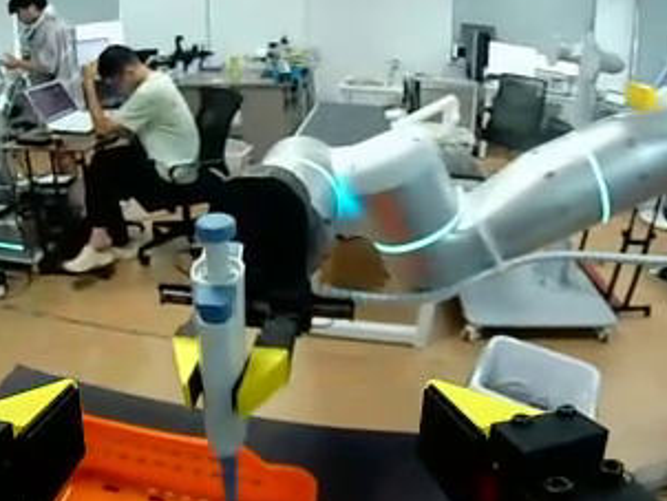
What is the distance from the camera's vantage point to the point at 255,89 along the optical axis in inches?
135.56

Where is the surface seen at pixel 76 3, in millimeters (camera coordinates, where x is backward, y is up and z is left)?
(-4385, 2957, 2963)

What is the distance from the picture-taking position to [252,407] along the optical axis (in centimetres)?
24.0

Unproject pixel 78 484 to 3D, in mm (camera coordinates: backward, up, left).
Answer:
(-433, -279, 277)

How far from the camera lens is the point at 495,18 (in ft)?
14.581

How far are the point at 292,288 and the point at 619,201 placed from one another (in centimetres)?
35.1

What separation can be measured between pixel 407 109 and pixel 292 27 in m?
2.713

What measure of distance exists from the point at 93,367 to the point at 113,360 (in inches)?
3.42

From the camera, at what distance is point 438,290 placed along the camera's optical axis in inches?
18.68

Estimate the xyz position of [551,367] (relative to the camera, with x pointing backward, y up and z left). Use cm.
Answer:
(-147.0, -40.7, -76.4)

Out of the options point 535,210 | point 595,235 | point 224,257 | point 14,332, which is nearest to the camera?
point 224,257

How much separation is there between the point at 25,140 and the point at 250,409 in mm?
2205

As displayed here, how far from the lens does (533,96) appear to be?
339.2 centimetres

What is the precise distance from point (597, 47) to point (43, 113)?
261.3 centimetres

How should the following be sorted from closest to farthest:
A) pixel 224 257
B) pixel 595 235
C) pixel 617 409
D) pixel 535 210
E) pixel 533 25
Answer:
pixel 224 257
pixel 535 210
pixel 617 409
pixel 595 235
pixel 533 25

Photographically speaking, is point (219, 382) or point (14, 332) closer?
point (219, 382)

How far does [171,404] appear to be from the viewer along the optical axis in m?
0.577

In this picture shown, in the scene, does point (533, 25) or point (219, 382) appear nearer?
point (219, 382)

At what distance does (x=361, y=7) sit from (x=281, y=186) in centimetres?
481.8

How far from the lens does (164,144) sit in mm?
2097

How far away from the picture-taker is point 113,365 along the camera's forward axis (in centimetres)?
165.4

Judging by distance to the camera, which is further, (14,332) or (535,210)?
(14,332)

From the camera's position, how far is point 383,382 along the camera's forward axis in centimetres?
173.7
